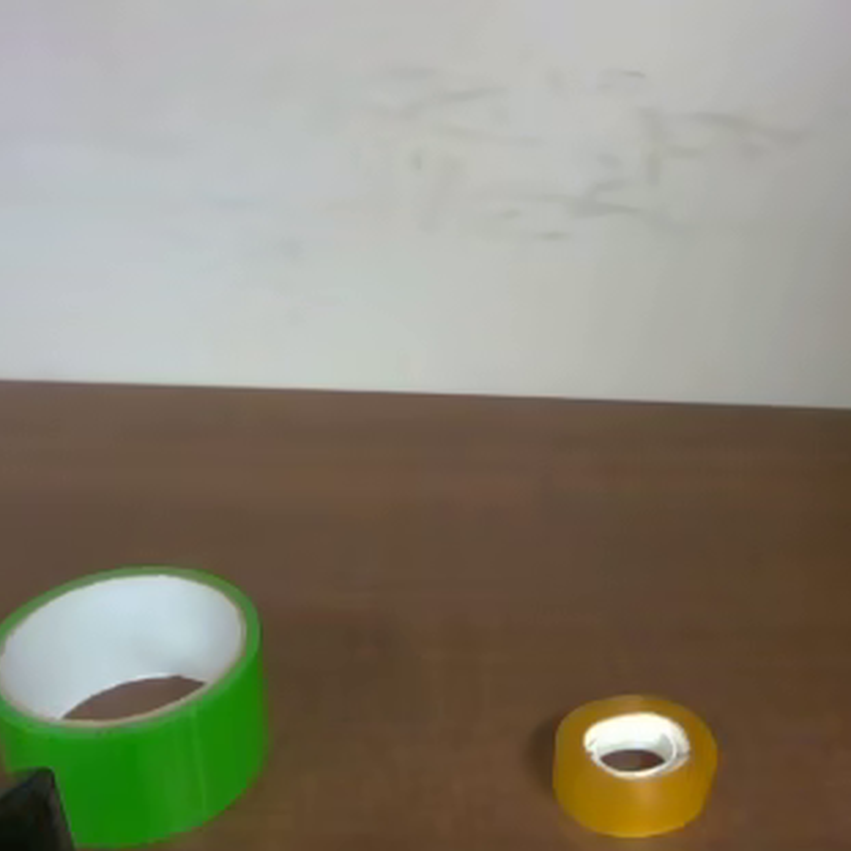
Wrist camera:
The yellow tape roll @ (633,767) — how wide is it in reality (inches)? Leave out the unit.
2.2
Report the point-to-point distance between the yellow tape roll @ (633,767) and the green tape roll @ (135,625). Measure in inches. Leave out the unit.
7.7
